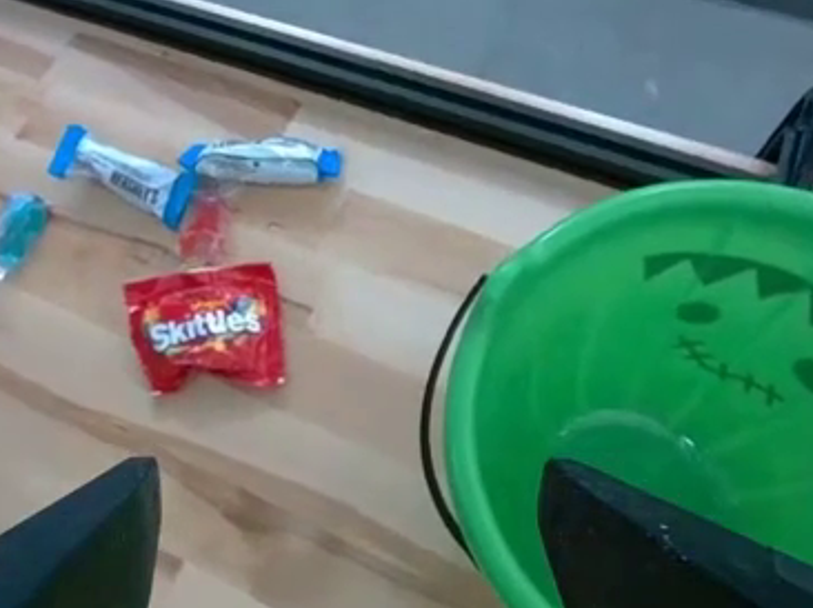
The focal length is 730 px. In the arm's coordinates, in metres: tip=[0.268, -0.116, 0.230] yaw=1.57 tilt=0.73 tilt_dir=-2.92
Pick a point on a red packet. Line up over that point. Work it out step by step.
Red packet: pixel (205, 329)
Where the gripper would land: (430, 594)
Error right in the picture ≈ -0.105 m
Error up in the picture ≈ 0.131 m
Picture right, in the arm's axes = (cos(yaw), sin(yaw)) = (cos(1.57), sin(1.57)) = (0.001, 1.000)
Picture up, in the arm's axes = (-sin(yaw), cos(yaw)) = (-1.000, 0.001)
Move = error right × picture right + error up × picture up = -0.105 × (0.001, 1.000) + 0.131 × (-1.000, 0.001) = (-0.131, -0.105) m
Target = tip + move = (0.268, -0.116) + (-0.131, -0.105) = (0.137, -0.221) m
Distance to move = √((-0.131)² + (-0.105)²) = 0.168 m
Already lined up (within 0.02 m)? 0.168 ≥ 0.02, so no
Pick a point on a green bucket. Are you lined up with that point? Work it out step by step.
Green bucket: pixel (749, 427)
Where the gripper would land: (430, 594)
Error right in the picture ≈ 0.139 m
Error up in the picture ≈ 0.064 m
Picture right, in the arm's axes = (cos(yaw), sin(yaw)) = (cos(1.57), sin(1.57)) = (0.001, 1.000)
Picture up, in the arm's axes = (-sin(yaw), cos(yaw)) = (-1.000, 0.001)
Move = error right × picture right + error up × picture up = 0.139 × (0.001, 1.000) + 0.064 × (-1.000, 0.001) = (-0.064, 0.139) m
Target = tip + move = (0.268, -0.116) + (-0.064, 0.139) = (0.204, 0.023) m
Distance to move = √((-0.064)² + 0.139²) = 0.153 m
Lined up (within 0.02 m)? 0.153 ≥ 0.02, so no
